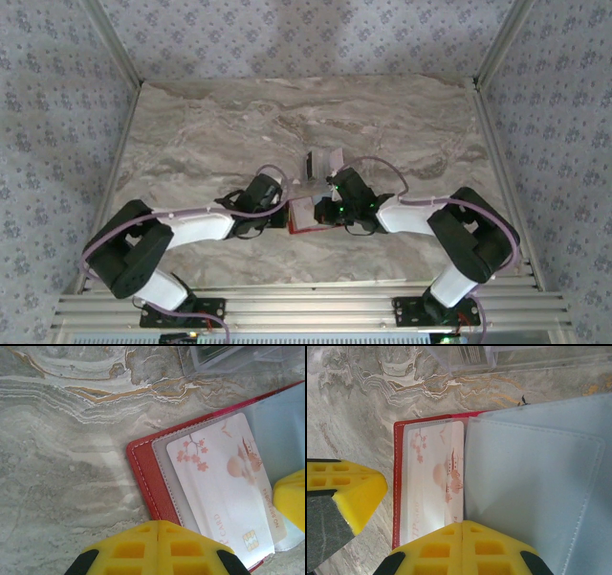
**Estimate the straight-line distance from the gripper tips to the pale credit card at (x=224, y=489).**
about 1.9 inches

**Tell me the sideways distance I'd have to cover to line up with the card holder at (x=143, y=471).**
left by 0.3 inches

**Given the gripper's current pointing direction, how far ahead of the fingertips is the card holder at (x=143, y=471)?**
about 0.7 inches

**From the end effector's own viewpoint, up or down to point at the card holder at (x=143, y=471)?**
up

